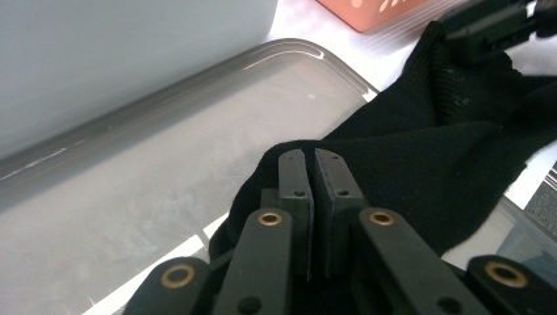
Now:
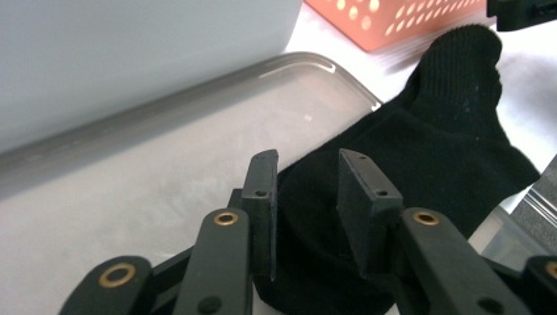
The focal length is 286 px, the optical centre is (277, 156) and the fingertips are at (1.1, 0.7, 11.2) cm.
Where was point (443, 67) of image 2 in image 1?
[438, 53]
